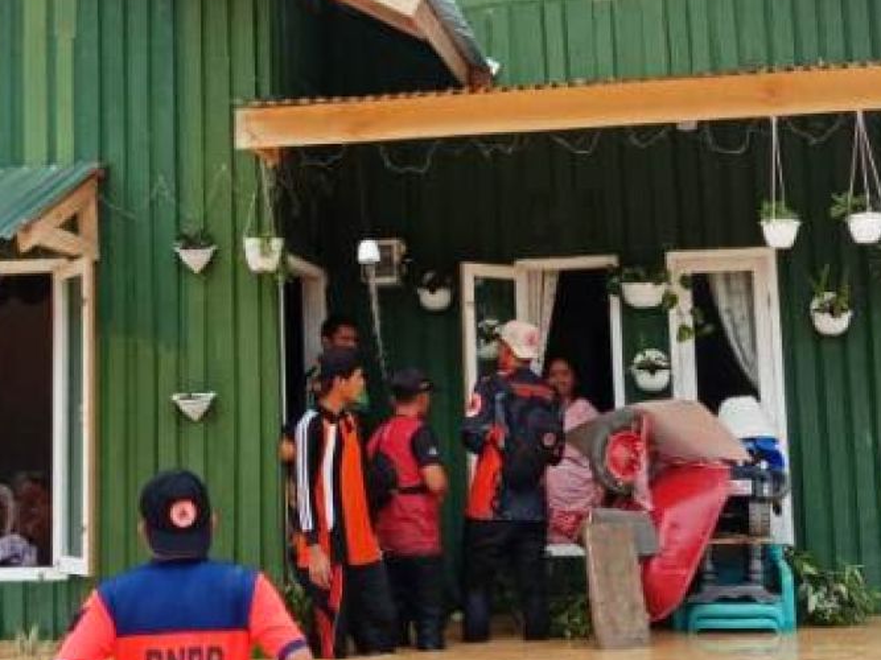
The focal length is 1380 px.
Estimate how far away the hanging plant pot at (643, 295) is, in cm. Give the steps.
Endpoints: (620, 295), (667, 295)
Actual span ≈ 28.4 cm
Span in pixels = 667 − 620 = 47 px
Depth = focal length × actual span ÷ span in pixels = 1380 × 28.4 ÷ 47 = 833.9 cm
